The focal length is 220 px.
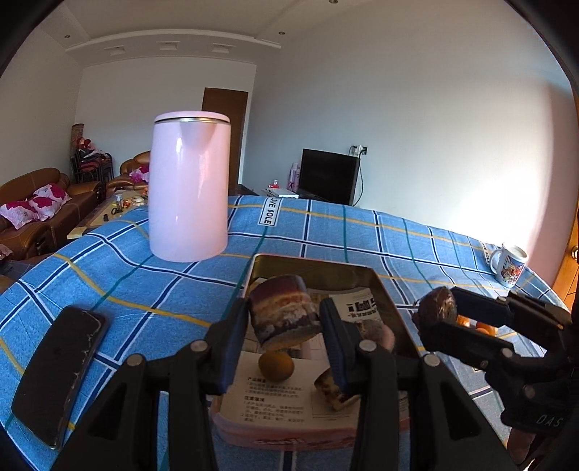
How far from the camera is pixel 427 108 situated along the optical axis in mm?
1041

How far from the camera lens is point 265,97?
3150mm

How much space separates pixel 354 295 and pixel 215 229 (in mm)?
222

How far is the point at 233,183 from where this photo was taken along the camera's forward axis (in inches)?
171.93

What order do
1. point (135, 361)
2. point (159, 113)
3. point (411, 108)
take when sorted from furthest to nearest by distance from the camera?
1. point (159, 113)
2. point (411, 108)
3. point (135, 361)

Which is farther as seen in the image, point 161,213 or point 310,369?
point 161,213

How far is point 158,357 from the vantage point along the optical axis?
0.150m

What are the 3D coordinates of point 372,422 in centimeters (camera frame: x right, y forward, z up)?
(2.4, 4.2, -4.7)

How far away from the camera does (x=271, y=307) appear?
0.333 feet

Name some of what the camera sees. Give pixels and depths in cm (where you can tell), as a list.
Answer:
- brown banded root chunk (282,301): 10.2 cm
- printed mug (510,264)
- black phone (60,370)
- small round brown fruit (277,366): 15.0 cm
- tall pink kettle (190,184): 27.0 cm
- open pink tin (318,266): 26.6 cm

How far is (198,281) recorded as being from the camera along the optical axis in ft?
0.868

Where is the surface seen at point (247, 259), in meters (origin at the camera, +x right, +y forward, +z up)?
(-0.055, 0.340, -0.017)

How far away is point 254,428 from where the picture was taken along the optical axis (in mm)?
84

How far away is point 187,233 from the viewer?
0.295 meters

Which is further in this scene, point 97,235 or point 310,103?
point 310,103

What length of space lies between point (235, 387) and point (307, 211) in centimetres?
37.4

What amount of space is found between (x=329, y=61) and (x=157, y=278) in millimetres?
2643

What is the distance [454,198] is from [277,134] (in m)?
2.575
